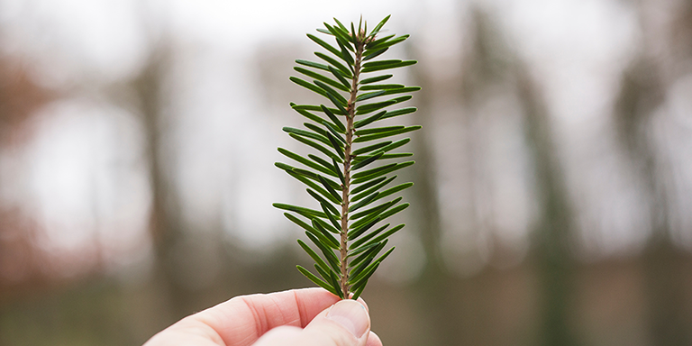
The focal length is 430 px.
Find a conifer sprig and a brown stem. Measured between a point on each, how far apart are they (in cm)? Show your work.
Conifer sprig: pixel (350, 159), depth ≈ 16.0 cm
Brown stem: pixel (348, 166), depth ≈ 16.0 cm
Gap across the image ≈ 0.3 cm
Depth gap = 16.0 - 16.0 = 0.0 cm
Distance = sqrt(gap across the image^2 + depth gap^2) = sqrt(0.3^2 + 0.0^2) = 0.3 cm
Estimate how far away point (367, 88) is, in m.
0.16
